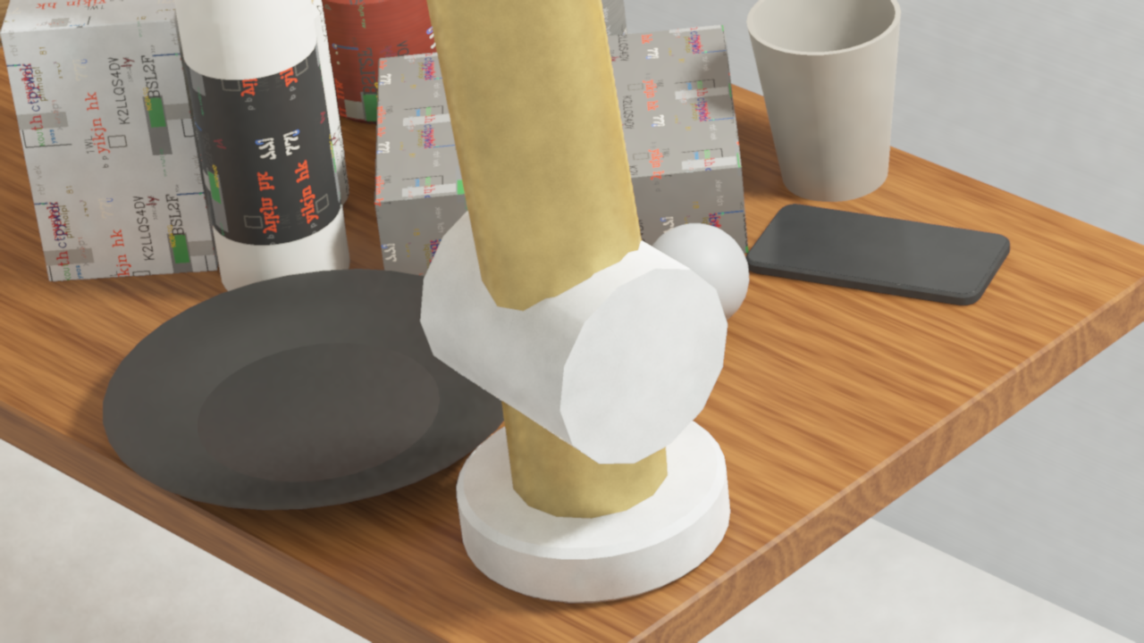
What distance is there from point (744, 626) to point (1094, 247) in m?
0.81

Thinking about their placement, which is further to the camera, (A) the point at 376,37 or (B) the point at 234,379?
(A) the point at 376,37

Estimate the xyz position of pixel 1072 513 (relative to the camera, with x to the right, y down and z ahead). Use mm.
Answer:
(367, 141, 3022)

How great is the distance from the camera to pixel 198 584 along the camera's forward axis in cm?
321.3

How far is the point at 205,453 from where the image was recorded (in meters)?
2.26

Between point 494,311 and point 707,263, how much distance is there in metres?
0.24

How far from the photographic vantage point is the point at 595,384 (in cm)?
204.5

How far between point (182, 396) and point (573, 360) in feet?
1.15

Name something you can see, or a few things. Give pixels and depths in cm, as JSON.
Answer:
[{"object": "plate", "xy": [295, 395], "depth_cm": 229.7}, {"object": "phone", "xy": [879, 254], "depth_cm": 235.2}]

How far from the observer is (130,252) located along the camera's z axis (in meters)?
2.42

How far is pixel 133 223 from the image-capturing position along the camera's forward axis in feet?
7.89

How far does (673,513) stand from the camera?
2115 millimetres

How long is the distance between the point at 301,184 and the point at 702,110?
0.793ft

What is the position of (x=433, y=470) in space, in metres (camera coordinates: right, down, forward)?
(-0.073, 0.079, 2.192)

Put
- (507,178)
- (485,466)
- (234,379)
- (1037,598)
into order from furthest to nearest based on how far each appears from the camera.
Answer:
(1037,598), (234,379), (485,466), (507,178)

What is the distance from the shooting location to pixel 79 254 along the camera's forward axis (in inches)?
95.25

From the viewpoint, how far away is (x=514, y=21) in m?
1.95

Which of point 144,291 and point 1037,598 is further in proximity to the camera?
point 1037,598
